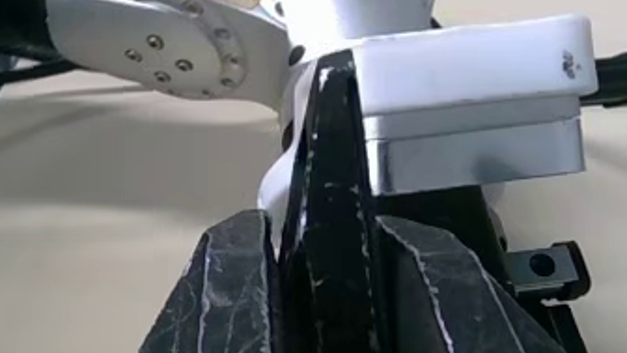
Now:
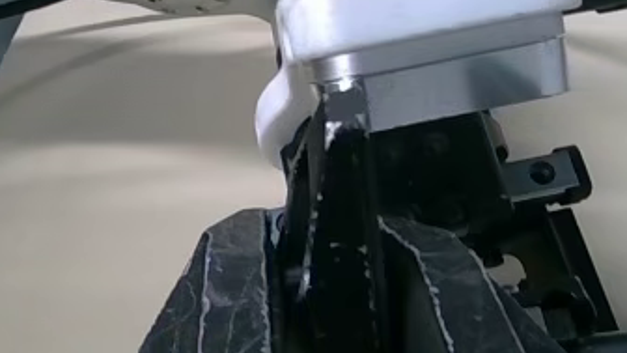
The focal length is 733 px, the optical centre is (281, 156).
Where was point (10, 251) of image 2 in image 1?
out of view
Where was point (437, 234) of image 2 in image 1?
on the gripper
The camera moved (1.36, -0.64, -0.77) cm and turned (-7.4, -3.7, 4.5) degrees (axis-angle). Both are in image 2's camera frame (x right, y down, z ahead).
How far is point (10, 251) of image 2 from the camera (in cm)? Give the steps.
Match in image 1: out of view, so can't triangulate
Estimated depth: about 24.2 cm
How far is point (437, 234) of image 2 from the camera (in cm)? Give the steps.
Match in image 1: it moves with the camera, so can't triangulate
Estimated depth: about 8.4 cm
